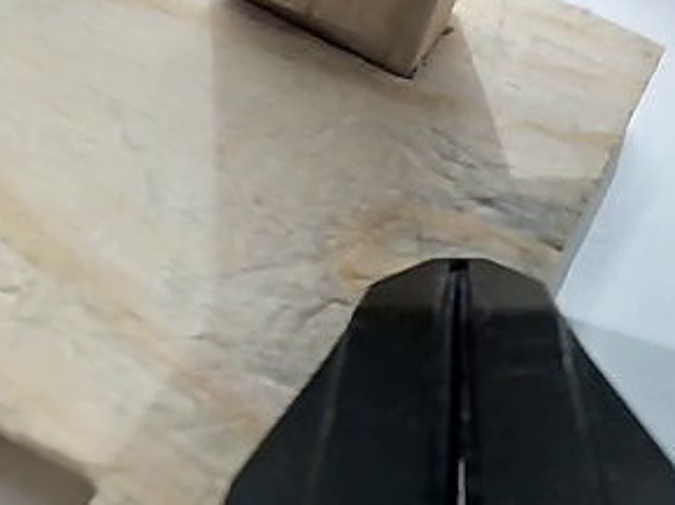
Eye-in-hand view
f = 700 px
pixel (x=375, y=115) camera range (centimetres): 11.1
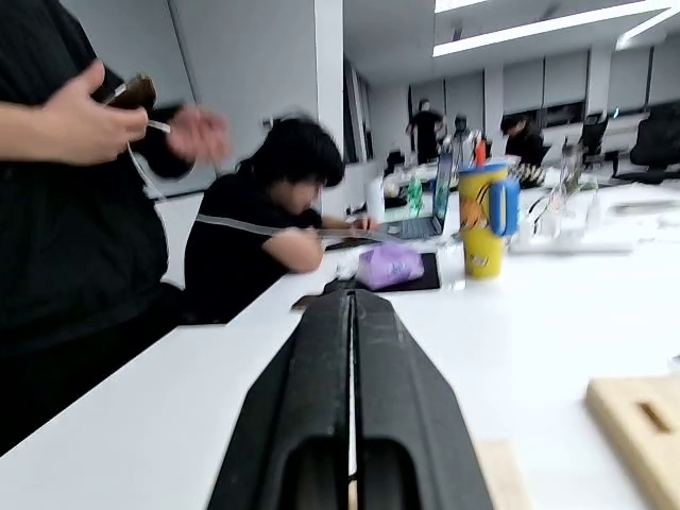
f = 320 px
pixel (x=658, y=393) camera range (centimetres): 27.6
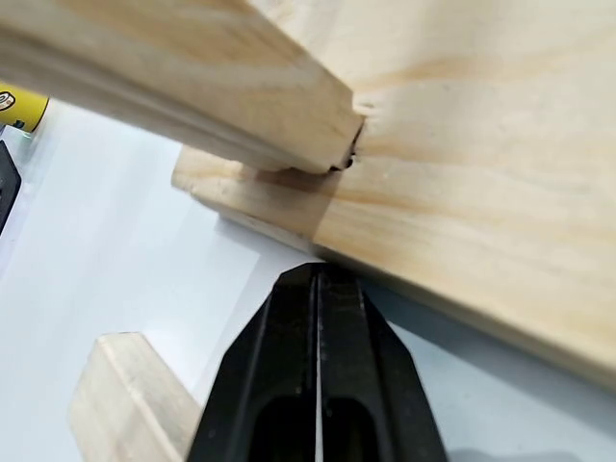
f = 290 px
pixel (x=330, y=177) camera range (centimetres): 7.4
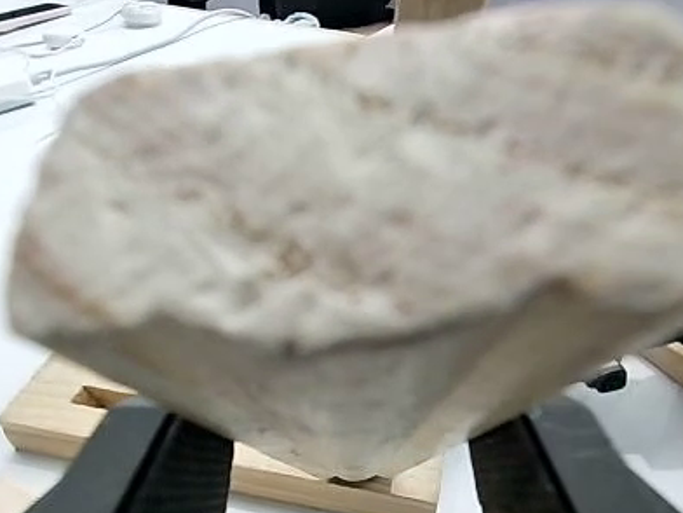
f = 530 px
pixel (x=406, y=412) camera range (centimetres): 5.8
